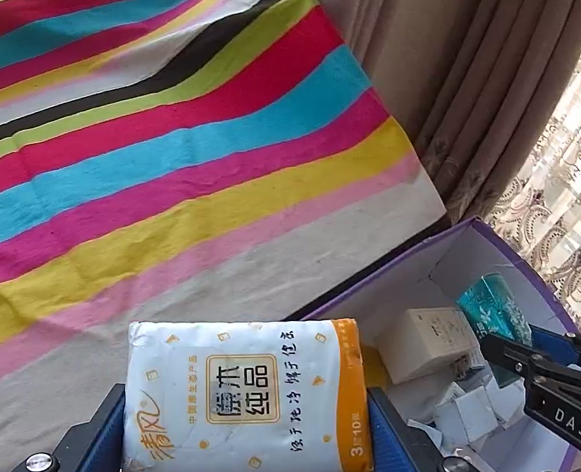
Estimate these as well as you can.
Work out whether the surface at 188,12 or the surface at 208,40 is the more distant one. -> When the surface at 188,12 and the surface at 208,40 are compared by camera distance, the farther is the surface at 188,12.
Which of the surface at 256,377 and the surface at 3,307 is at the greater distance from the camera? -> Of the two, the surface at 256,377 and the surface at 3,307, the farther is the surface at 3,307.
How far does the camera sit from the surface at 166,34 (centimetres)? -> The surface at 166,34 sits 46.4 centimetres from the camera.
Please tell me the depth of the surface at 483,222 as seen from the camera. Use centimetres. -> Relative to the camera, the surface at 483,222 sits at a depth of 37.6 centimetres.
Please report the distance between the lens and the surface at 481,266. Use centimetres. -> The estimated depth of the surface at 481,266 from the camera is 39.6 centimetres.
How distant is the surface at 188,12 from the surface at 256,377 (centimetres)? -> The distance of the surface at 256,377 from the surface at 188,12 is about 59.8 centimetres.
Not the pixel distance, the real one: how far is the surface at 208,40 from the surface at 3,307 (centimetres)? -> The distance of the surface at 208,40 from the surface at 3,307 is about 40.9 centimetres.
